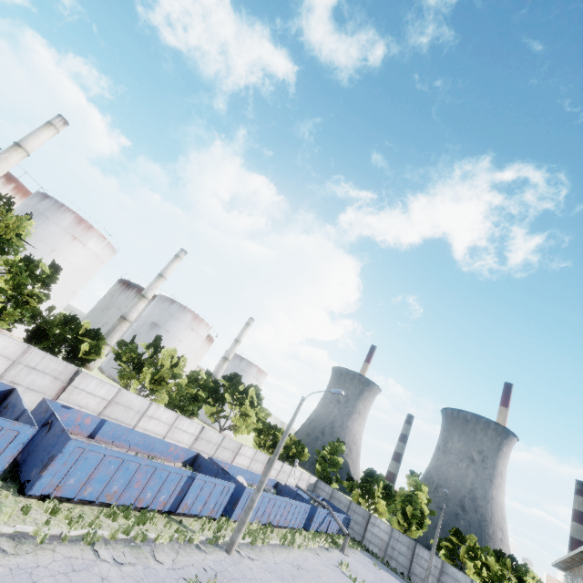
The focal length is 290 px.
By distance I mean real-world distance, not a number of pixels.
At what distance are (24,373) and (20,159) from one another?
34135 mm

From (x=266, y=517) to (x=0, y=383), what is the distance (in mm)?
20028

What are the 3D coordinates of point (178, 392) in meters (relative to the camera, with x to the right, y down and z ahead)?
(-10.09, 9.03, 26.14)

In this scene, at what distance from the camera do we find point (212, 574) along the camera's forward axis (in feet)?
42.4

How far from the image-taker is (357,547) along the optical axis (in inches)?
1352

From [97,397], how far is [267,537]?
15.1 meters

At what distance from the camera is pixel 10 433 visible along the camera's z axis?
10133 mm

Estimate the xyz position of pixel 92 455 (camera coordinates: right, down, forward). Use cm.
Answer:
(-840, 690, 1230)

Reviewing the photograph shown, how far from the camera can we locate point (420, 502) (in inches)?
1535

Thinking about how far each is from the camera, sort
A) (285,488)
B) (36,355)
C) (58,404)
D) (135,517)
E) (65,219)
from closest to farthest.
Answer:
(135,517), (58,404), (36,355), (285,488), (65,219)

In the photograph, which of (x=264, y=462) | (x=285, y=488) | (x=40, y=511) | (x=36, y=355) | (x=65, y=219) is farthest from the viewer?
(x=65, y=219)

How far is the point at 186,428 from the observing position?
24.2m

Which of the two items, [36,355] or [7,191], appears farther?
[7,191]

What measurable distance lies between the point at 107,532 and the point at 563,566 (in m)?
26.3

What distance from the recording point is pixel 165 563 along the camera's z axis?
38.8 feet

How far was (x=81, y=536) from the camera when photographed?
34.8 ft

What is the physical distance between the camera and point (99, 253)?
4425 cm

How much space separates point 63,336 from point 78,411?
7.20m

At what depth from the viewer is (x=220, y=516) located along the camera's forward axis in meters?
20.0

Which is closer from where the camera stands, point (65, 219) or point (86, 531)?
point (86, 531)

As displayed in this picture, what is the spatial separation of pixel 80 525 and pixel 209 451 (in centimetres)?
1617

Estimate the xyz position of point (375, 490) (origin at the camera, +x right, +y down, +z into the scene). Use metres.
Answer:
(13.07, 30.88, 45.22)

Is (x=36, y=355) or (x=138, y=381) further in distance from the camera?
(x=138, y=381)
